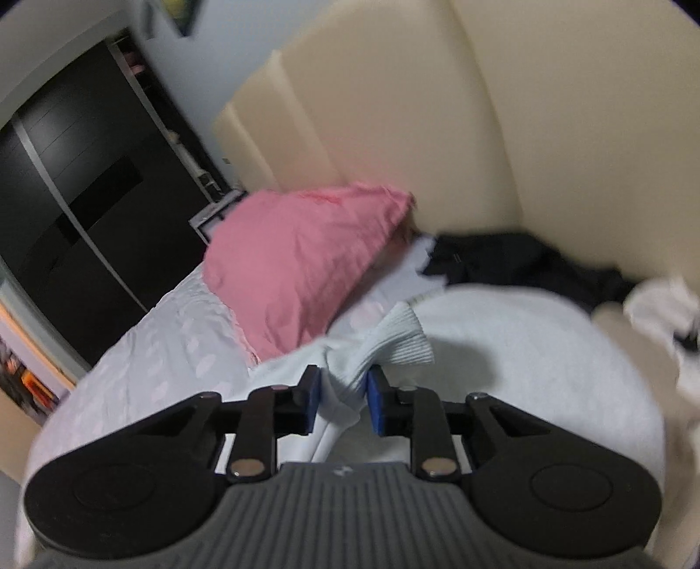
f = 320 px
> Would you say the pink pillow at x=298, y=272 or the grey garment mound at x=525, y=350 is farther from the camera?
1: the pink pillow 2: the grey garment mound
1
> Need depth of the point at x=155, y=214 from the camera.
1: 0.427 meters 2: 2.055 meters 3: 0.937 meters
2
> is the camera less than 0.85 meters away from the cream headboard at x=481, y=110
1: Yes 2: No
1
